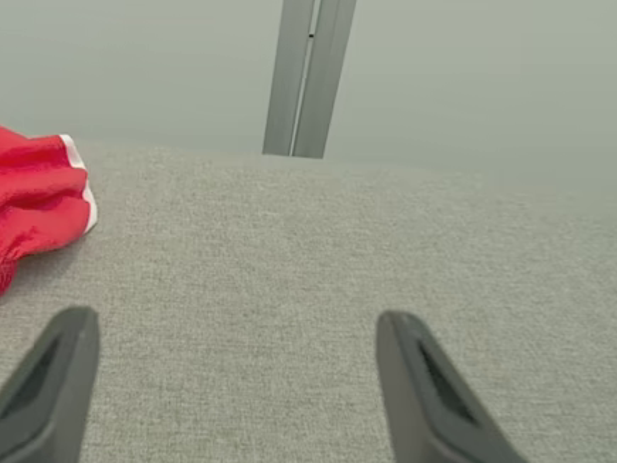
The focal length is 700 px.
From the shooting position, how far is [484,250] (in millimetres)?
391

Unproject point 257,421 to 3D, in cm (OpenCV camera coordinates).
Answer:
(-1.8, 6.9, 24.8)

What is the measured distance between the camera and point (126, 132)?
0.771 m

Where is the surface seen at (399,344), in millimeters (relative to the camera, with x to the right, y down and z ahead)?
(13, 16, 98)

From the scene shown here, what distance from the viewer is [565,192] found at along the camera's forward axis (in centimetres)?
50.6

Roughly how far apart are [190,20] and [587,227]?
0.462 metres

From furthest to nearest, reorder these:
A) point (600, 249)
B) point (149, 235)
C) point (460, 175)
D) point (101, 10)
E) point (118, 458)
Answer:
point (101, 10) → point (460, 175) → point (600, 249) → point (149, 235) → point (118, 458)

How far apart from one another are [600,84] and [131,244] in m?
0.657

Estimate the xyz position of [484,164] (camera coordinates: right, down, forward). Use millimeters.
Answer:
(203, -78, 850)

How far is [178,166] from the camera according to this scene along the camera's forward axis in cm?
43.5

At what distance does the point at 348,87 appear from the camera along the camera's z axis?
0.787 m

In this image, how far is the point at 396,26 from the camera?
0.764 m

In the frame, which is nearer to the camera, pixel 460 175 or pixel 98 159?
pixel 98 159

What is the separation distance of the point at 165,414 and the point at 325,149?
0.600 meters

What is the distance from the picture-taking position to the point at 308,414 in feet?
0.839

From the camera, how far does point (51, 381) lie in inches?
3.24

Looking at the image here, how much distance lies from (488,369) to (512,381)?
0.010m

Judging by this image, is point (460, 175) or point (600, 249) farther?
point (460, 175)

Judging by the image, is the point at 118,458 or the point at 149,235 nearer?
the point at 118,458

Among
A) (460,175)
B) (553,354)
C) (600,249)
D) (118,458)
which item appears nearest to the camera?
(118,458)

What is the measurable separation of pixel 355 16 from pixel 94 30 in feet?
0.895

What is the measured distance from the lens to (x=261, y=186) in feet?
1.403

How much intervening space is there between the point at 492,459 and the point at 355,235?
30.5 cm
